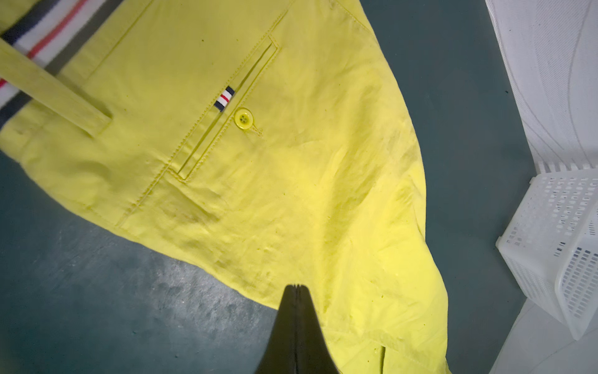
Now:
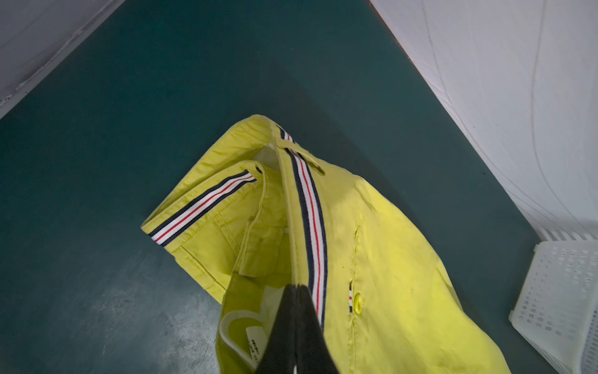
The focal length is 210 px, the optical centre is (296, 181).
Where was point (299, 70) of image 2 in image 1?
out of view
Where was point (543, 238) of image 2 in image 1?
[539, 172]
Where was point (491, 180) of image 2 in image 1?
[510, 101]
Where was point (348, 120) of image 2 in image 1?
out of view
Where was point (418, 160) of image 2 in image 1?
[447, 59]
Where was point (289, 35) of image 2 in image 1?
out of view
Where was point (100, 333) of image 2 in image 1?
[47, 210]
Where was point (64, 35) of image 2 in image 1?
out of view
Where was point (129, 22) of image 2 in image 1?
out of view
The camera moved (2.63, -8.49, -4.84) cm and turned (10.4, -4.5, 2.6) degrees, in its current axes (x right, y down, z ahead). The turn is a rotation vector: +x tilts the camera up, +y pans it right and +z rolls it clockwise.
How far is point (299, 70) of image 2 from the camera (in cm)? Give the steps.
Same point in image 1: out of view, so can't triangulate
Estimated depth ≈ 28.5 cm
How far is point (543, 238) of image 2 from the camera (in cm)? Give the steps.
Same point in image 1: (539, 172)
Lens distortion: small
Without the rotation = (539, 172) rotated by (-10.4, 4.5, -2.6) degrees = (583, 199)
Parallax in x = 583 − 543 = 40 px
Pixels from centre = 583 − 296 = 287 px
Depth = (focal length × move right − pixels from centre × move ahead) ÷ parallax = (210 × 2.63 − 287 × (-4.84)) ÷ 40 = (552.3 − (-1389.08)) ÷ 40 = 1941.38 ÷ 40 = 48.5 cm
